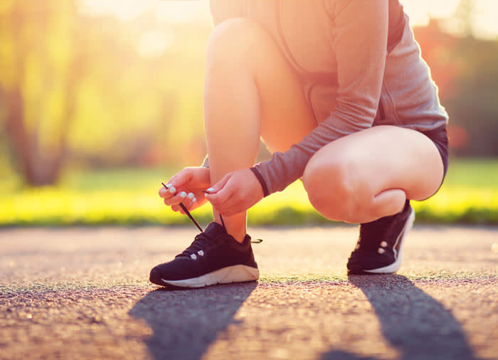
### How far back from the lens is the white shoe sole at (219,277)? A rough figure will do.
1.9 m from the camera.

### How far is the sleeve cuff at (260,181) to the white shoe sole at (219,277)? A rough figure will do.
About 0.3 m, straight-line.

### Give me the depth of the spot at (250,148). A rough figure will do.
1.9 m from the camera.

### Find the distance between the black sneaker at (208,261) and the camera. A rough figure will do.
I'd estimate 1.9 m.

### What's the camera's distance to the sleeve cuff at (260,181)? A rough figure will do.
Its depth is about 1.7 m.

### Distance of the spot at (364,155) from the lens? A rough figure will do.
Around 1.8 m.

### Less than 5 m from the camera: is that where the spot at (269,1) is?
Yes

